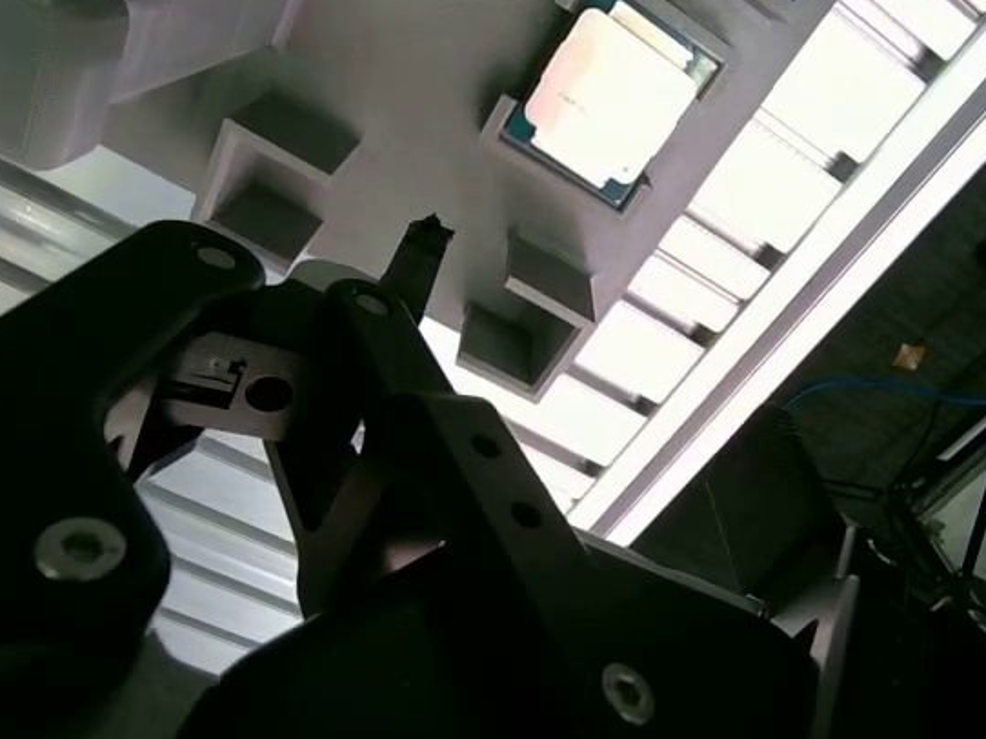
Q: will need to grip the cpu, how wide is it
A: 43 mm
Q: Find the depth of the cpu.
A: 216 mm
